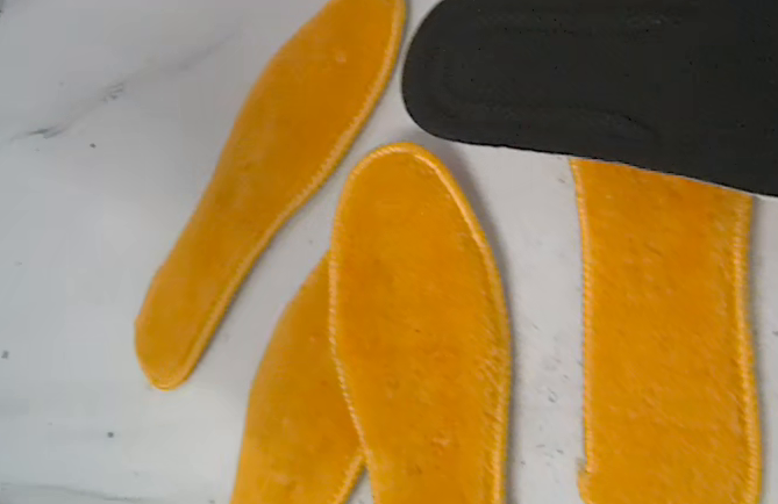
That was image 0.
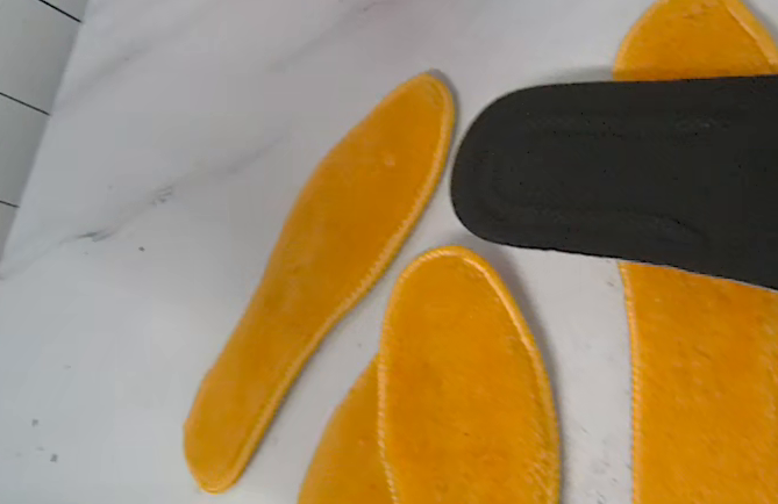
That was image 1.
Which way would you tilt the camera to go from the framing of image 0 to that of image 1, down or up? up
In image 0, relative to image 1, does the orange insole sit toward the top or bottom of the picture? top
